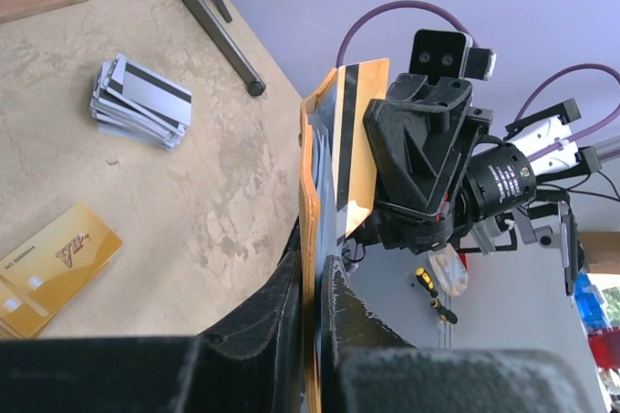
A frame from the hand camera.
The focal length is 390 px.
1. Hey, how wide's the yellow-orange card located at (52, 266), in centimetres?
~5.5 centimetres.
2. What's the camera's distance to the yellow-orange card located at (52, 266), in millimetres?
~317 millimetres.
